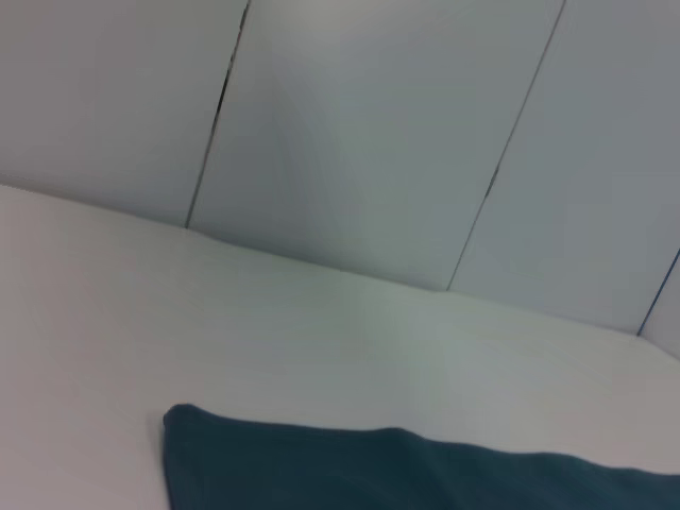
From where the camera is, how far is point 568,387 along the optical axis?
750mm

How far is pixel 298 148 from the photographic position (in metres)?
0.841

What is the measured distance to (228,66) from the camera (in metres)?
0.784

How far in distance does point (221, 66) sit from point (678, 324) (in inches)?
32.15

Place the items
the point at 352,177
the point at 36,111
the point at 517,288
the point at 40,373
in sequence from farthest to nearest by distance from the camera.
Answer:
the point at 517,288 → the point at 352,177 → the point at 36,111 → the point at 40,373

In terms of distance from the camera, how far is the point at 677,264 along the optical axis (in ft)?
3.516

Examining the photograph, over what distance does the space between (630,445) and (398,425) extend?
275mm

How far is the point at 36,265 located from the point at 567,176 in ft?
2.391

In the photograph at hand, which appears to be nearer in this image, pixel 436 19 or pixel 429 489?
pixel 429 489

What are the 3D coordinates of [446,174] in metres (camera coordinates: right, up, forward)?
(0.159, 0.119, 0.908)

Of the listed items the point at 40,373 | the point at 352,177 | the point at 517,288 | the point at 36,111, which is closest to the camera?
the point at 40,373

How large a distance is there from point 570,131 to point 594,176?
0.289 ft

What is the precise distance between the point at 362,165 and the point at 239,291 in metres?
0.280

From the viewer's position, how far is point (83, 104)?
0.756 m

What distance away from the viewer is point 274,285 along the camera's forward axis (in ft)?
2.447

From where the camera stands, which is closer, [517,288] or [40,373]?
[40,373]

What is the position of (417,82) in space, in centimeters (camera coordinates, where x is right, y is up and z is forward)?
(11.0, 23.2, 85.1)

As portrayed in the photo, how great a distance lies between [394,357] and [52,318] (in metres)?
0.323

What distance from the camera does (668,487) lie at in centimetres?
56.8

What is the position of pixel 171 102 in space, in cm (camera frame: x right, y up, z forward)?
(-19.4, 18.9, 78.2)

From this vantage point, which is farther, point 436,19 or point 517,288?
point 517,288

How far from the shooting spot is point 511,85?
34.91 inches

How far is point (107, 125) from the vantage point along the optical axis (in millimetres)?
772
